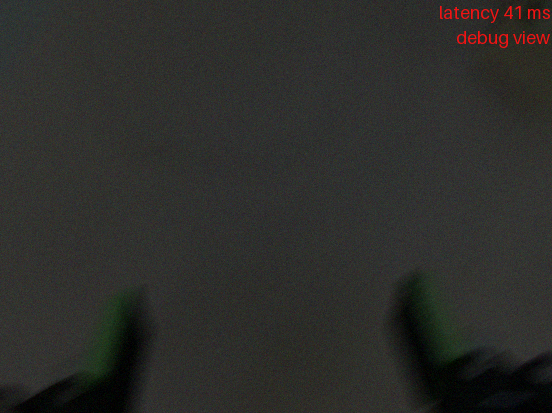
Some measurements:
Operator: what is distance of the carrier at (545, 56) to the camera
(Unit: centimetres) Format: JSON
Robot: {"answer_cm": 26.5}
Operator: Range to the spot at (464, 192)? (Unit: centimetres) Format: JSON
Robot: {"answer_cm": 33.7}
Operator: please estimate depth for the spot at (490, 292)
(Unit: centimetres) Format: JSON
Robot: {"answer_cm": 33.5}
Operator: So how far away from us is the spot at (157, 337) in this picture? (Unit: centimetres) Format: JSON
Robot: {"answer_cm": 34.5}
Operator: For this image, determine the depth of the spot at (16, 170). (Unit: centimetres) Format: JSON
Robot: {"answer_cm": 35.3}
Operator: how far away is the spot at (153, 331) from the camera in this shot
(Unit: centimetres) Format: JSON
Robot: {"answer_cm": 34.5}
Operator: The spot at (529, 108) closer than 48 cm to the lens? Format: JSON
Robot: {"answer": true}
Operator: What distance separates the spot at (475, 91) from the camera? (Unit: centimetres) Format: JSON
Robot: {"answer_cm": 33.8}
